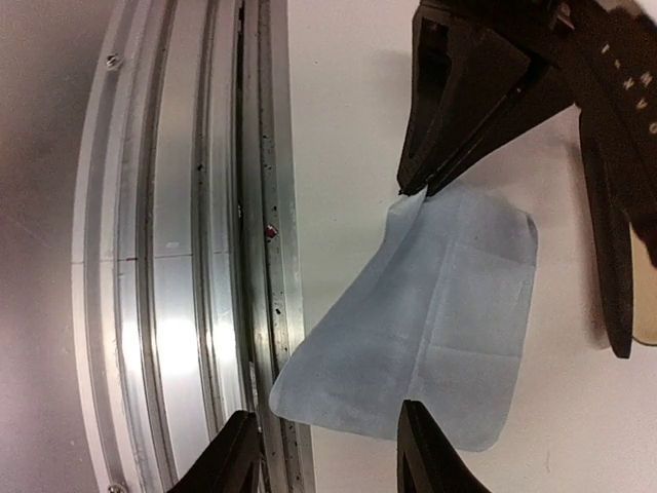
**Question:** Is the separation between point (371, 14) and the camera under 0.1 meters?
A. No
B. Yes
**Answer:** A

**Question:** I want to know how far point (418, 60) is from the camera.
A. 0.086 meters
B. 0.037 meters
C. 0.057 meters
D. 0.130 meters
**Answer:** D

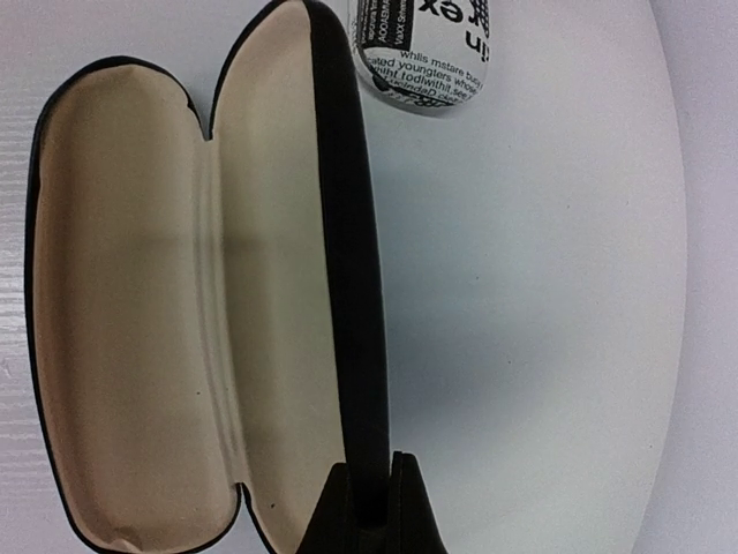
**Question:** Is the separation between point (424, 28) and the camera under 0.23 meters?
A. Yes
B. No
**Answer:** A

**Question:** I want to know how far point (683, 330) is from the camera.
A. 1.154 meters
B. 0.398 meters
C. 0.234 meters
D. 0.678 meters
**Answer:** B

